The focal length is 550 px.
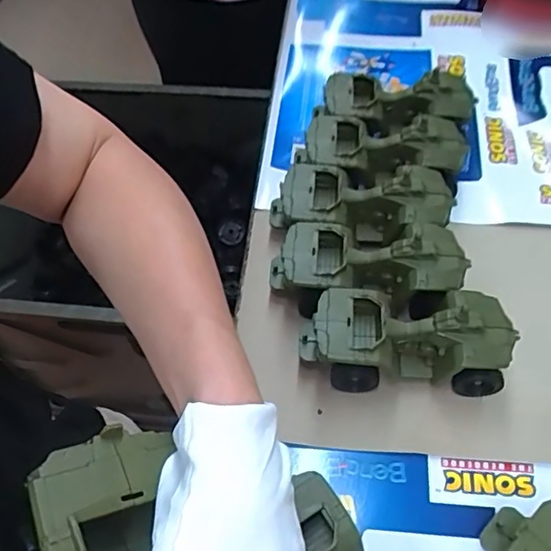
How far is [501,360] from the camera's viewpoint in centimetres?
46.8

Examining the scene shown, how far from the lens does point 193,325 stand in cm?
25.7

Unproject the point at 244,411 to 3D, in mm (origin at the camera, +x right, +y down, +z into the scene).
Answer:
(-13, 57, 224)

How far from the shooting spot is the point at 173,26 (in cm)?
86.5

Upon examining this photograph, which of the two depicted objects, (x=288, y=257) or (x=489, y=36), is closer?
(x=288, y=257)

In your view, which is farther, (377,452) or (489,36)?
(489,36)

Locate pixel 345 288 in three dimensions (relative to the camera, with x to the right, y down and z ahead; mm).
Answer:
(66, 13, 520)

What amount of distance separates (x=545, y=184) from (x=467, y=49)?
261 millimetres

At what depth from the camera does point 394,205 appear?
0.577m

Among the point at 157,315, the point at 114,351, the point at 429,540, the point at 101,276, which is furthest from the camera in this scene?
the point at 114,351

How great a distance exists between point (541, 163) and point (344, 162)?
0.258m

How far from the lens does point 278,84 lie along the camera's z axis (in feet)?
2.646

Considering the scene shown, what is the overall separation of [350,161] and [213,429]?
44.9cm

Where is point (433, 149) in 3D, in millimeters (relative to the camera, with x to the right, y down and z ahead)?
(173, -137, 616)

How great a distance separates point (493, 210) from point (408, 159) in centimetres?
12.0

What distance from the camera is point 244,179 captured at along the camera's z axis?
0.980 metres

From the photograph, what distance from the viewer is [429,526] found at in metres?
0.449

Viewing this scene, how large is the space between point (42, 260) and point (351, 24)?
606 mm

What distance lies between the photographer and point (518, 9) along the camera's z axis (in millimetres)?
849

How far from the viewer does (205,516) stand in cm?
20.6

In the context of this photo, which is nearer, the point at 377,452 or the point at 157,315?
the point at 157,315

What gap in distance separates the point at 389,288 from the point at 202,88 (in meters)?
0.520

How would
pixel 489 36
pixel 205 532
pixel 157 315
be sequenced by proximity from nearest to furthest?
pixel 205 532
pixel 157 315
pixel 489 36
